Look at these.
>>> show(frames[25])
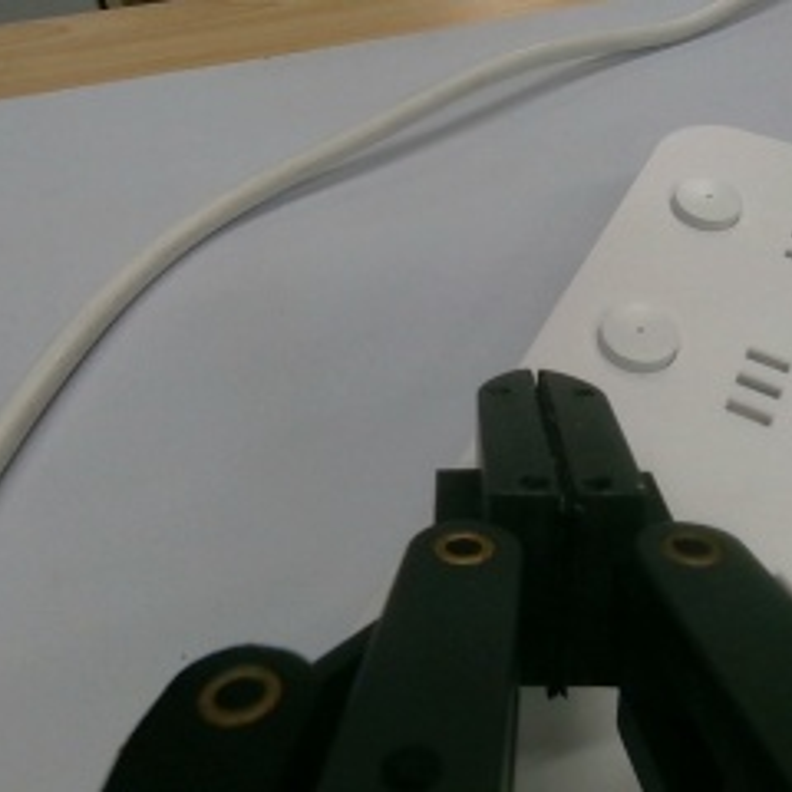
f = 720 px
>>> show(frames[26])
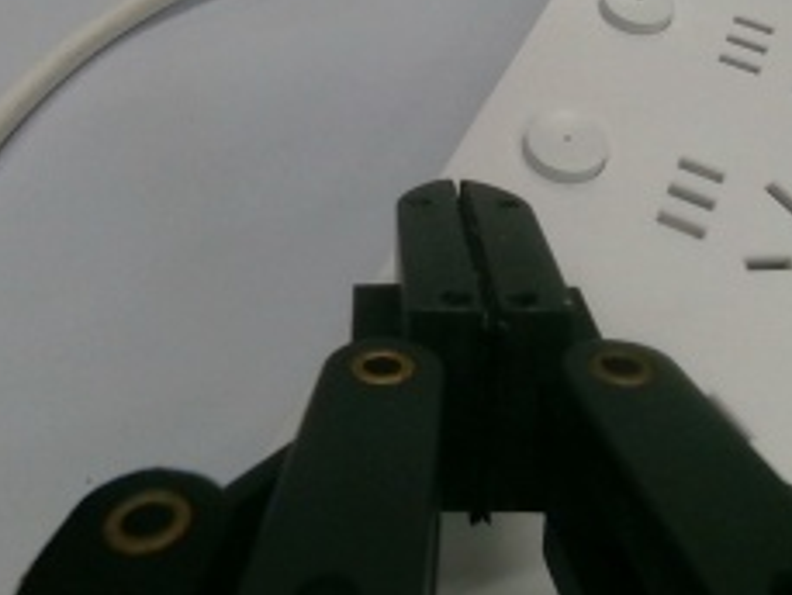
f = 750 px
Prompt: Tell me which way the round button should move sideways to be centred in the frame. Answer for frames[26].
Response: left

